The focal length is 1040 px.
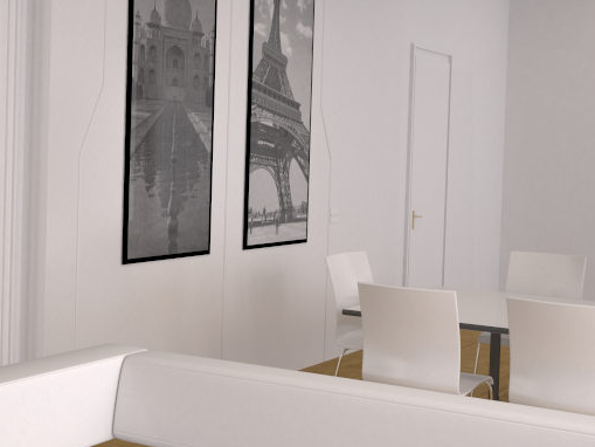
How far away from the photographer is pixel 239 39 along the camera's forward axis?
20.6ft

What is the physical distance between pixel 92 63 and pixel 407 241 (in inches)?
170

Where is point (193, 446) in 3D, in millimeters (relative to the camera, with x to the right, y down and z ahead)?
(-305, 654, 3081)

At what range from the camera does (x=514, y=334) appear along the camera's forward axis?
436cm

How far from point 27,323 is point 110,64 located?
4.47 ft

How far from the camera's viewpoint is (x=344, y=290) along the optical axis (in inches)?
227

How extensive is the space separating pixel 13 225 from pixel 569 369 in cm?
265

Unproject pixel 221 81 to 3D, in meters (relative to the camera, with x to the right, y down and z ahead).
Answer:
(-0.45, -0.85, 6.16)

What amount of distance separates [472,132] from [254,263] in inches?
168

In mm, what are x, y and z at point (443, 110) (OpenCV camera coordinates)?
(1340, -1035, 9443)

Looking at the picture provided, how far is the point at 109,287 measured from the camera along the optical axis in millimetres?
5419

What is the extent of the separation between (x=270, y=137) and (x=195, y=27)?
102 centimetres

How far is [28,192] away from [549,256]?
3.14 meters

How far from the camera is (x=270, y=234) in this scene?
6708 mm

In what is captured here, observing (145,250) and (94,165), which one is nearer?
(94,165)

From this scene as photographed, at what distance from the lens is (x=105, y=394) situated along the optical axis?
3210 millimetres

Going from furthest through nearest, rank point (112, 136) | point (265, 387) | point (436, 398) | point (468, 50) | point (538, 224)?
point (538, 224)
point (468, 50)
point (112, 136)
point (265, 387)
point (436, 398)

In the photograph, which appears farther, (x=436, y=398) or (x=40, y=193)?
(x=40, y=193)

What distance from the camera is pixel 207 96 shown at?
6022 mm

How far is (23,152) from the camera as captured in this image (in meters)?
5.06

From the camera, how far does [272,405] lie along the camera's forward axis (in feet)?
9.72

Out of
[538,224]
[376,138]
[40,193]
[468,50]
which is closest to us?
[40,193]
